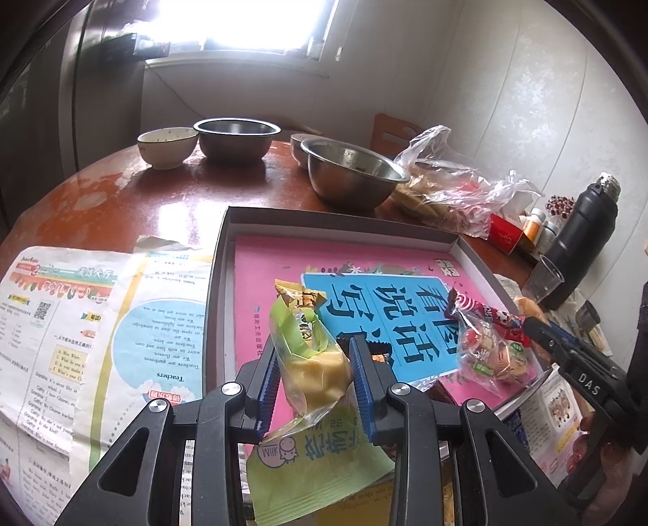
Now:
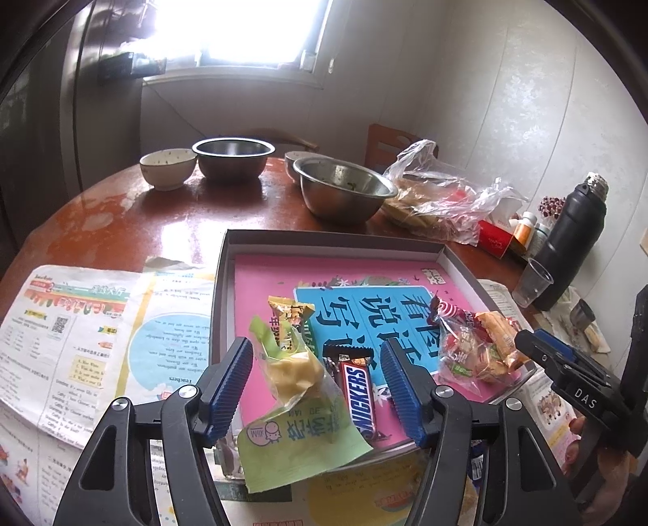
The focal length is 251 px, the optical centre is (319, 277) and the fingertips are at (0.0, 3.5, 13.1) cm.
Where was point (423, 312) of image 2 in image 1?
[440, 305]
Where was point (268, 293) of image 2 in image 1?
[273, 277]
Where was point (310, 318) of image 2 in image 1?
[321, 308]
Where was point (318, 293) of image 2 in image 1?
[328, 279]
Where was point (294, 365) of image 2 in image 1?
[324, 367]
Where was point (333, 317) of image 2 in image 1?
[346, 307]
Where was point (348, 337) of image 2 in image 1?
[362, 330]
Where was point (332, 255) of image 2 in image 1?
[342, 239]
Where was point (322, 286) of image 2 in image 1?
[332, 272]
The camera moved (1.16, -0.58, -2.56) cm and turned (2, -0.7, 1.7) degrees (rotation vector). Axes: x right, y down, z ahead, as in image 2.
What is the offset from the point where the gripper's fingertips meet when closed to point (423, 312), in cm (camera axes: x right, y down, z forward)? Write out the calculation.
Same point in image 1: (440, 305)
Lens distortion: too large to triangulate
Depth ≈ 25.9 cm
Right of the camera ≈ 11.6 cm
Down from the camera ≈ 4.0 cm
Offset = (right, down, depth) − fingertips = (11.6, 4.0, 25.9) − (0.0, 3.5, 13.1) = (11.6, 0.5, 12.8) cm
Between the fingers? no
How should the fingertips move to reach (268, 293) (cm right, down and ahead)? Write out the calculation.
Same point in image 1: (273, 277)
Lens distortion: small
Corrected for the turn = (273, 277) rotated by (-2, 0.7, -1.7) degrees = (276, 287)
Disparity in x = 276 − 268 = 8 px, too small to triangulate
Depth ≈ 22.9 cm
Right of the camera = (x − centre x) × depth ÷ focal length = (268 − 319) × 22.9 ÷ 251 = -4.7 cm
Down from the camera = (y − centre y) × depth ÷ focal length = (293 − 277) × 22.9 ÷ 251 = 1.5 cm
Offset = (right, down, depth) − fingertips = (-4.7, 1.5, 22.9) − (0.0, 3.5, 13.1) = (-4.7, -2.0, 9.8) cm
Between the fingers? no
